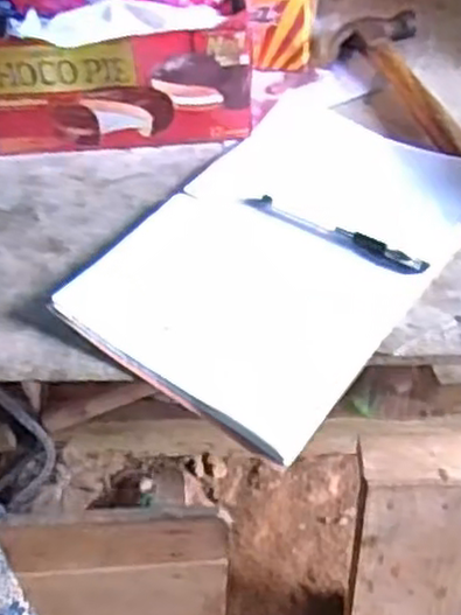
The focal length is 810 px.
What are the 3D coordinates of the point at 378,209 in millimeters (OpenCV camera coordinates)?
(123, -80, 682)

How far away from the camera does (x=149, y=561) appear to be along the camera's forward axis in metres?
0.60

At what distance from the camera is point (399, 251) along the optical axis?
644 millimetres

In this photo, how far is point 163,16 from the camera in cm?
66.4

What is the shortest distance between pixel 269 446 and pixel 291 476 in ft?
3.05

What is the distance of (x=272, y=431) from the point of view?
557mm

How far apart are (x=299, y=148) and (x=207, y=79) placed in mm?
98

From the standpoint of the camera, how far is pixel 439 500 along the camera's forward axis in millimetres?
1025

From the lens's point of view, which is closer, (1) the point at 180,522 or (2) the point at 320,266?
(1) the point at 180,522

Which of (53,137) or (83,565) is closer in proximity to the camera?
(83,565)

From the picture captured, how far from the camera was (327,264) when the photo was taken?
648mm

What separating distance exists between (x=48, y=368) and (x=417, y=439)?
0.68 meters

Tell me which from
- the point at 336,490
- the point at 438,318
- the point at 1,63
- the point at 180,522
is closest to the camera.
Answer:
the point at 180,522

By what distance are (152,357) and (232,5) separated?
319 millimetres

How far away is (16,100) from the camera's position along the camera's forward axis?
0.70m

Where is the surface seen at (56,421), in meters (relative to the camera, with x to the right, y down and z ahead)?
(-0.294, 0.196, 1.387)

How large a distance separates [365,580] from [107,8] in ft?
2.67

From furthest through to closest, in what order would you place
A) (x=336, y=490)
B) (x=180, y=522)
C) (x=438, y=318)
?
(x=336, y=490) > (x=438, y=318) > (x=180, y=522)

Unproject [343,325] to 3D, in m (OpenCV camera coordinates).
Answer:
(0.086, 0.014, 0.612)

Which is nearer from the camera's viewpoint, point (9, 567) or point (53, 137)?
point (9, 567)

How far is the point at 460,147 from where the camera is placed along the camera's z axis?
71.8cm

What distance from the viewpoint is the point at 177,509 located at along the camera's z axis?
22.15 inches

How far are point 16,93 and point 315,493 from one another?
3.166 feet
